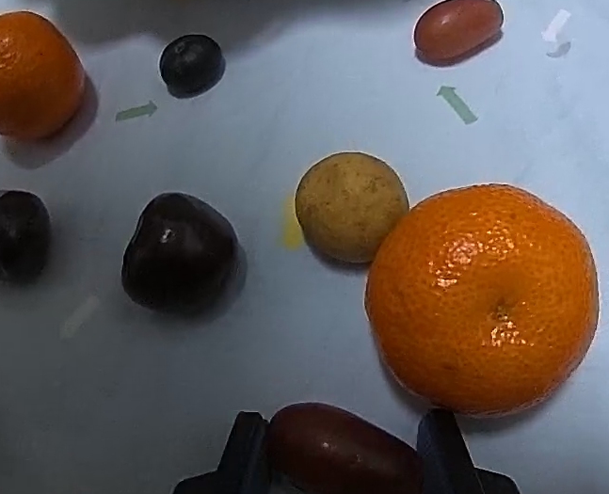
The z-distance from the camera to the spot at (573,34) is 168mm.
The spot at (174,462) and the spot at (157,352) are 28mm apart.
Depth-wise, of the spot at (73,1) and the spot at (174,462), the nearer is the spot at (174,462).
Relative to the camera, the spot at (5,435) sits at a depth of 138mm.
